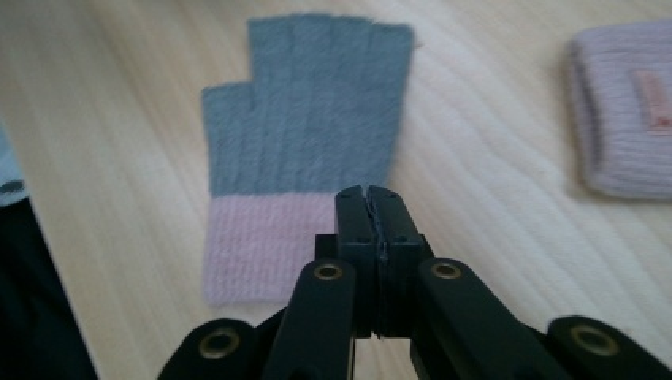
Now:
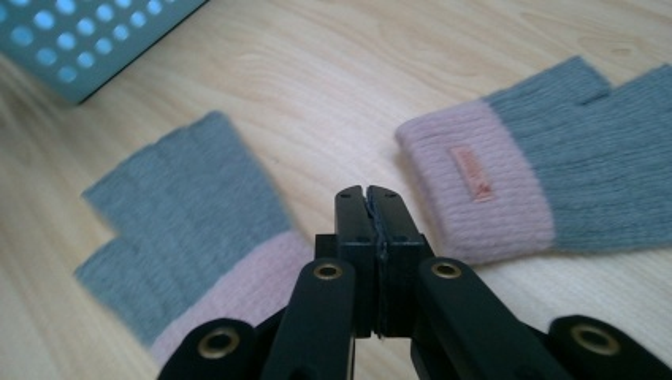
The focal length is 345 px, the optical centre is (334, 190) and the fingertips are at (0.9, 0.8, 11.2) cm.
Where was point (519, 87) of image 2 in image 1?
out of view
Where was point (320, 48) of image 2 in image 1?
out of view
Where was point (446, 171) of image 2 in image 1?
[623, 94]
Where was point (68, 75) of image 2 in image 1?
out of view
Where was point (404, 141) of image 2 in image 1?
[582, 51]
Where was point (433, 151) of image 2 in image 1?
[614, 68]
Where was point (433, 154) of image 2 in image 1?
[613, 72]
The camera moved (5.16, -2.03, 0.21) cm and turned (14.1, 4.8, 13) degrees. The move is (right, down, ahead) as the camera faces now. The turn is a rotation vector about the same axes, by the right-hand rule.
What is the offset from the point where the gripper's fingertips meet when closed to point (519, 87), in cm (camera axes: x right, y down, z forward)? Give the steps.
In image 1: out of view, so can't triangulate
Depth ≈ 19.3 cm
Right of the camera = (x − centre x) × depth ÷ focal length = (519 − 334) × 19.3 ÷ 345 = 10.3 cm
Down from the camera = (y − centre y) × depth ÷ focal length = (87 − 190) × 19.3 ÷ 345 = -5.8 cm
From the fingertips = (right, down, depth) − fingertips = (10.3, -5.8, 19.3) − (0.9, 0.8, 11.2) = (9.4, -6.6, 8.1) cm
If I closed now, would that point be between the fingertips? no
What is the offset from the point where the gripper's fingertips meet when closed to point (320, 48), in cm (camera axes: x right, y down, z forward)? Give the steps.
In image 1: out of view, so can't triangulate
Depth ≈ 23.5 cm
Right of the camera = (x − centre x) × depth ÷ focal length = (320 − 334) × 23.5 ÷ 345 = -1.0 cm
Down from the camera = (y − centre y) × depth ÷ focal length = (48 − 190) × 23.5 ÷ 345 = -9.7 cm
From the fingertips = (right, down, depth) − fingertips = (-1.0, -9.7, 23.5) − (0.9, 0.8, 11.2) = (-1.9, -10.5, 12.3) cm
If I closed now, would that point be between the fingertips? no
